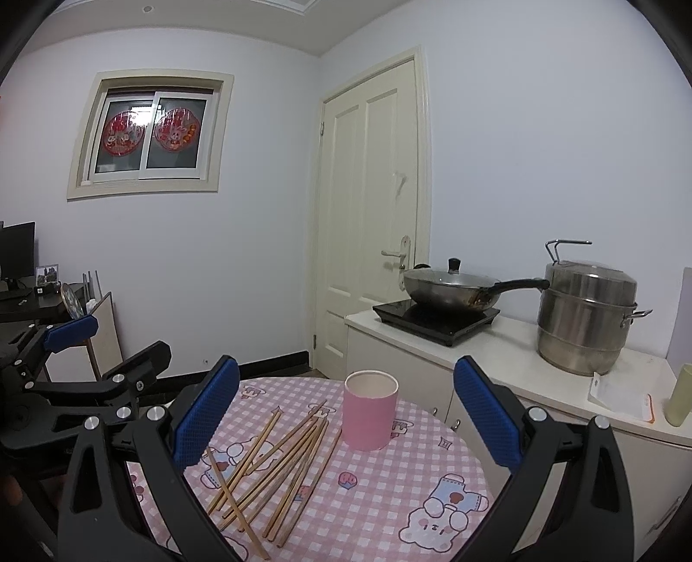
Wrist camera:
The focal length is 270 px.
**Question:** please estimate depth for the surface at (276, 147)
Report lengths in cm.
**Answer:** 161 cm

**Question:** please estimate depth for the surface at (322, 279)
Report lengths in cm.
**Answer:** 180 cm

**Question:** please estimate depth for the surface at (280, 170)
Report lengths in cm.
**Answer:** 166 cm

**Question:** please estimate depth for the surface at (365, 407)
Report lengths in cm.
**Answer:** 34 cm

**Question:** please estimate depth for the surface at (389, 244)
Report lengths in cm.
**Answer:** 130 cm

